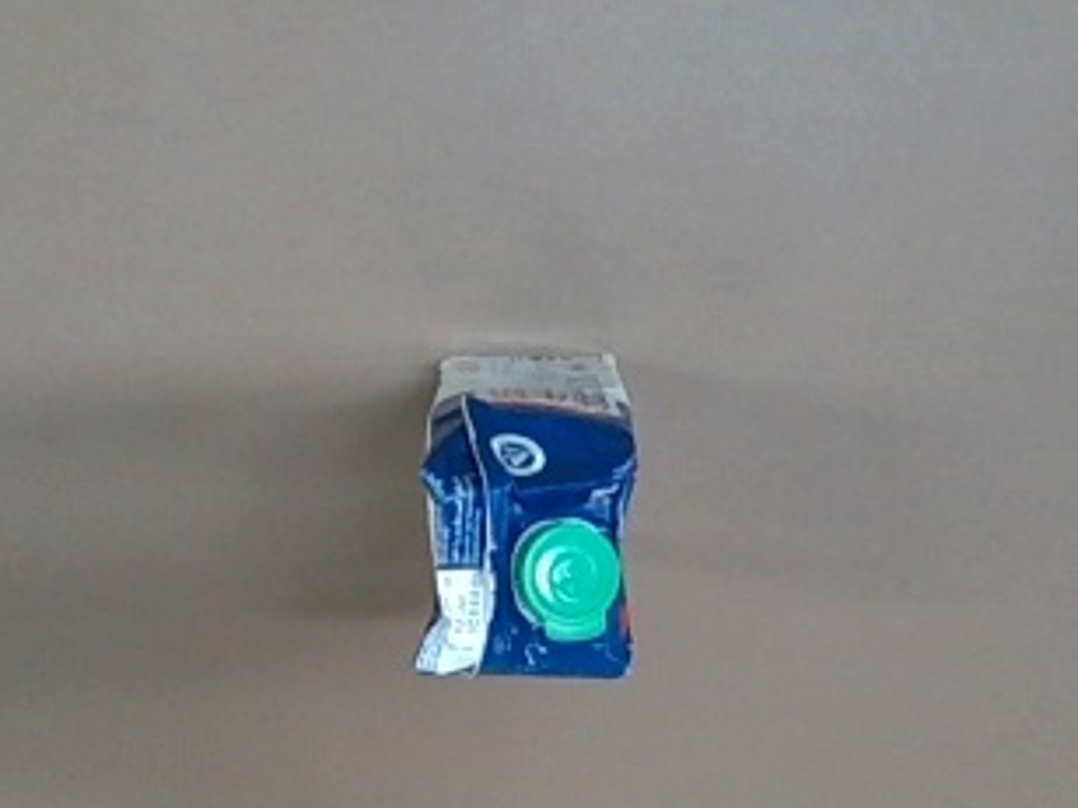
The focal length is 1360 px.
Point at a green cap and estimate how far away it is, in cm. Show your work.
Pixel: (565, 568)
Opposite edges: (567, 519), (567, 641)
Span in the image = 641 - 519 = 122 px
Physical span ≈ 3.6 cm
Distance from the camera = focal length · physical span / span in the image = 1360 · 3.6 / 122 = 40.1 cm
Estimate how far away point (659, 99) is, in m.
0.568
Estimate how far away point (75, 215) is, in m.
0.579
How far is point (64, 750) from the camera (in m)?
0.629
